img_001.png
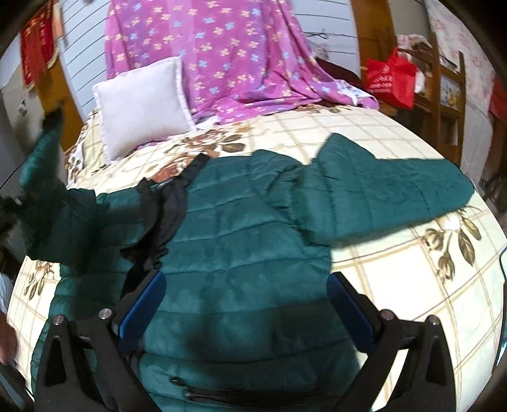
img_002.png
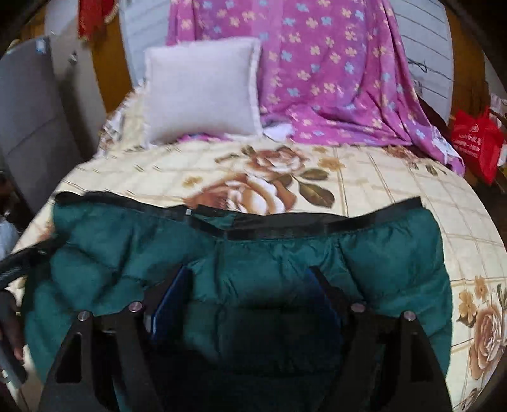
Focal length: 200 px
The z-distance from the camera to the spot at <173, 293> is 9 centimetres.
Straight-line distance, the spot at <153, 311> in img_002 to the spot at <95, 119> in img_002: 167 centimetres.
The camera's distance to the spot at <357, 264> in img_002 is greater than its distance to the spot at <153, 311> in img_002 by 6 centimetres.
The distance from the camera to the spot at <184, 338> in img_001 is 15 centimetres.
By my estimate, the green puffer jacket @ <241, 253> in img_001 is 21 centimetres from the camera.
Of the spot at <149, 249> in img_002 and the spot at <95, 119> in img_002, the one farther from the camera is the spot at <95, 119> in img_002.
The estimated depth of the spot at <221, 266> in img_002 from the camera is 15 centimetres.
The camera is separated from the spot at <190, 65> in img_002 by 46 centimetres.
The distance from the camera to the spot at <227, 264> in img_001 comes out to 20 centimetres.
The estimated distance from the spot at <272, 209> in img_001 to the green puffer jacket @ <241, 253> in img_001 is 7 centimetres.
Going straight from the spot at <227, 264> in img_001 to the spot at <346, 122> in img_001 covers 52 centimetres.
